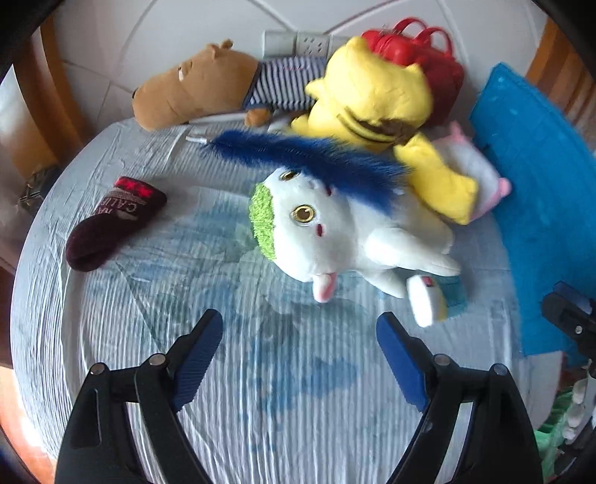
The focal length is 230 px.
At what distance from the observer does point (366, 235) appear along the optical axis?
0.722 feet

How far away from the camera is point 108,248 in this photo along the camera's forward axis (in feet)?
0.865

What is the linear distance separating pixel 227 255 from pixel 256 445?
243mm

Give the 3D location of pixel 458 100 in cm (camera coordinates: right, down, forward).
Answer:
(45.8, -42.5, 42.1)

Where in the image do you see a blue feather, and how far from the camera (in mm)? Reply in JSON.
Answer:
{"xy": [309, 160], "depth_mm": 229}

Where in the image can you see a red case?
[428,56]

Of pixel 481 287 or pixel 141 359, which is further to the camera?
pixel 481 287

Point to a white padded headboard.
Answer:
(149,37)

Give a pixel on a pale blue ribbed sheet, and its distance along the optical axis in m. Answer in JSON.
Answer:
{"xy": [261, 391], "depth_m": 0.221}

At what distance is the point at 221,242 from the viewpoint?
0.982 feet

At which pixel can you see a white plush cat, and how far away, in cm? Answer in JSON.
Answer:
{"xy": [343, 238], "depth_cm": 21.9}

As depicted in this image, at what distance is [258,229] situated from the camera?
0.242m

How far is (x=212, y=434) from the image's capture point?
188mm

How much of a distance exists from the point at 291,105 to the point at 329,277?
356mm

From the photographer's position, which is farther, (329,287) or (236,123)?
(236,123)

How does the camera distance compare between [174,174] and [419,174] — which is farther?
[174,174]

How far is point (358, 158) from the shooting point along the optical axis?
8.50 inches

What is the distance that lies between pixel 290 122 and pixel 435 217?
330 mm

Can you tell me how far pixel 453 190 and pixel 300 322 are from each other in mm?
241

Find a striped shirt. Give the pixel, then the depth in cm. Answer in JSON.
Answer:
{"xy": [287, 83], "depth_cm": 34.8}

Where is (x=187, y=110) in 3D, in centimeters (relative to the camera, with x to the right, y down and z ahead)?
(-21.7, -27.6, 35.2)

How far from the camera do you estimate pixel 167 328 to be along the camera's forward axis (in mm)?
241

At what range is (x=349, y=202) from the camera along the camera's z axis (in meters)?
0.220
